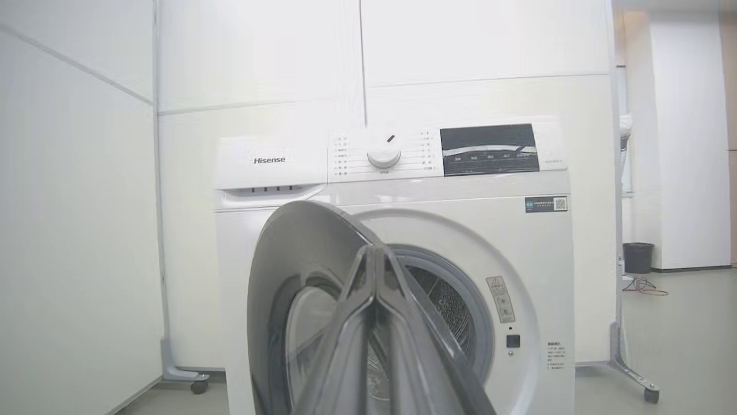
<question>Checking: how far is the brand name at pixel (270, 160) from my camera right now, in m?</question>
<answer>0.519</answer>
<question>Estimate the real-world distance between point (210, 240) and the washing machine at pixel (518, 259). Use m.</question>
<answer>1.057</answer>
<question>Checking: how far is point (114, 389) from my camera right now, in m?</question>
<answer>0.896</answer>
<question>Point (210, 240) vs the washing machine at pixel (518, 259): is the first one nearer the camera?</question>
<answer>no</answer>
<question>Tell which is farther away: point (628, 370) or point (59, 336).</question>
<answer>point (628, 370)</answer>
